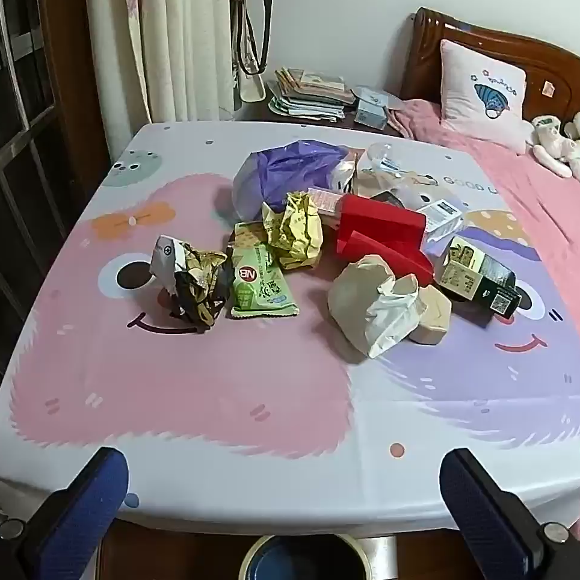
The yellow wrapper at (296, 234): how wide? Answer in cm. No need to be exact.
5
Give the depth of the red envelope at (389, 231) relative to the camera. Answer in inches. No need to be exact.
14
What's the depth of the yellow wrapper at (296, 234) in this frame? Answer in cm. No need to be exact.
34
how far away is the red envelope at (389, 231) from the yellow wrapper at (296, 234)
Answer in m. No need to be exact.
0.10
